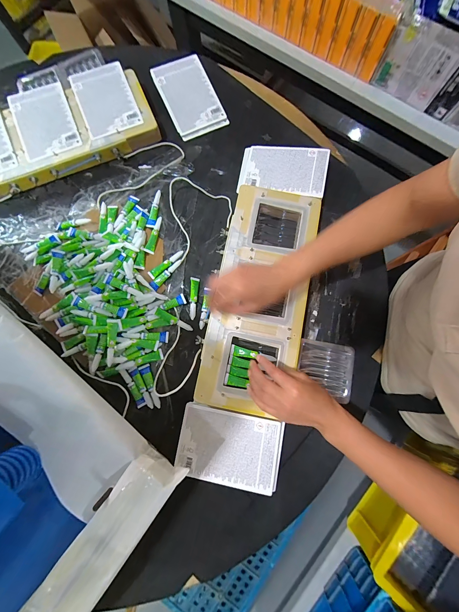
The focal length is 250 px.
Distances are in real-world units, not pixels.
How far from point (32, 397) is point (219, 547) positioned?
0.391m

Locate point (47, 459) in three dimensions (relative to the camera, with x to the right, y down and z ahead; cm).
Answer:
(-20.9, 17.7, 29.1)

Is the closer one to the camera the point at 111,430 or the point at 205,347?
the point at 111,430

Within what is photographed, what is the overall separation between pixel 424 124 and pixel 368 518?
90.8cm

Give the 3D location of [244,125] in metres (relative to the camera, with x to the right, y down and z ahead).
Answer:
(0.036, -0.422, 0.570)

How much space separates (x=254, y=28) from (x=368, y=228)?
63.7 cm

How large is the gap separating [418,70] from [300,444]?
2.561 feet

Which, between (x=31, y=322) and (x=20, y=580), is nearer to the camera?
(x=20, y=580)

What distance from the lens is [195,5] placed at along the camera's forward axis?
642mm

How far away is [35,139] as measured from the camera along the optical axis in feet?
1.694

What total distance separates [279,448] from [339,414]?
0.130m

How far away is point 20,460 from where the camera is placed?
11.29 inches

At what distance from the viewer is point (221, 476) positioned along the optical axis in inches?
16.38

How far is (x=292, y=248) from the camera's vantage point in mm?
476

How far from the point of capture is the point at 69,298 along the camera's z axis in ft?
1.567

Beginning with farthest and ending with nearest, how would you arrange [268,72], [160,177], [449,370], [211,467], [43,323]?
[268,72]
[160,177]
[43,323]
[211,467]
[449,370]

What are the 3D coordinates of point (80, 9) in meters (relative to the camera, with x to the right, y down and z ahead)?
(-0.656, -1.308, 1.097)

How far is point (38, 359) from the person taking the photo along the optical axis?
0.327m

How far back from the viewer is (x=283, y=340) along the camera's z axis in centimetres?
44.0

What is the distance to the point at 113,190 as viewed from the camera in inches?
21.02

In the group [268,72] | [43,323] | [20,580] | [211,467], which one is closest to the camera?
[20,580]

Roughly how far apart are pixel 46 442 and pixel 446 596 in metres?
0.779

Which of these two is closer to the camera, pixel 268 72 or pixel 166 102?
pixel 166 102
